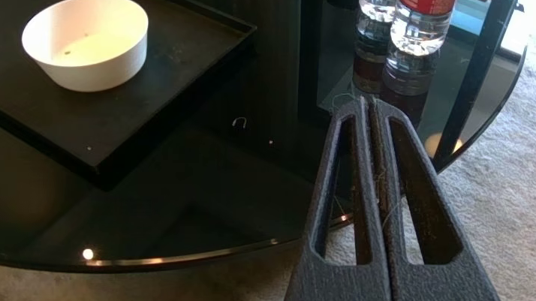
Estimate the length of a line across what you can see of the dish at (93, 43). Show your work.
Physical span ≈ 11.6 cm
Edges: (22, 43), (146, 43)
Span in the image = 146 - 22 = 124 px
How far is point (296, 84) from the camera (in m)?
0.51
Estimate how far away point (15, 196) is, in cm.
40.7
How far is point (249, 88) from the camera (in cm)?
50.5
